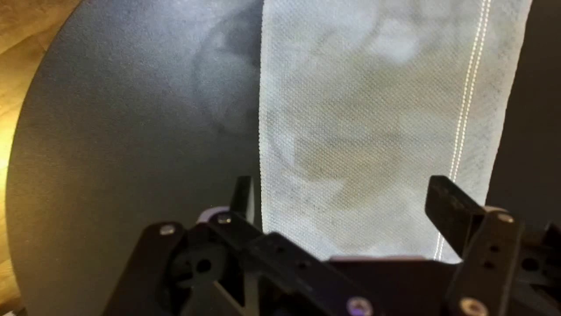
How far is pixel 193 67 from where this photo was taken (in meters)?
0.395

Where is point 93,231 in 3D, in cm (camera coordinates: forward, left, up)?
(46.2, 27.1, -10.4)

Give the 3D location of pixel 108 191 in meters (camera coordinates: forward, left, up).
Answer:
(0.443, 0.239, -0.045)

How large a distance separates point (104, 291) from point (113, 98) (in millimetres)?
304

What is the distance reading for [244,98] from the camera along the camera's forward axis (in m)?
0.413

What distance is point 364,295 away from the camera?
73mm

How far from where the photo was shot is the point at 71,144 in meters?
0.417

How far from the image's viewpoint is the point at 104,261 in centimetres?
47.9

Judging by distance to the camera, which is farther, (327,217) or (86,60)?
(327,217)

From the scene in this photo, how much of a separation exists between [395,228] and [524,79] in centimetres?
26.8

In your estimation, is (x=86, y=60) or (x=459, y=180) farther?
(x=459, y=180)

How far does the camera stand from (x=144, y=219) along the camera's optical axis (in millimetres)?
461

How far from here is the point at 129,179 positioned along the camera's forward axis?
1.438 feet

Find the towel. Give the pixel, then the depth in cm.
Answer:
[368, 109], 42.6 cm

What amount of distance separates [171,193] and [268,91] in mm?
196

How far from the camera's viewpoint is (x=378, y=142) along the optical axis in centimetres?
44.2

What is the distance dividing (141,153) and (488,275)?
1.385 feet

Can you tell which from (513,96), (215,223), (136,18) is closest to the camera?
(215,223)
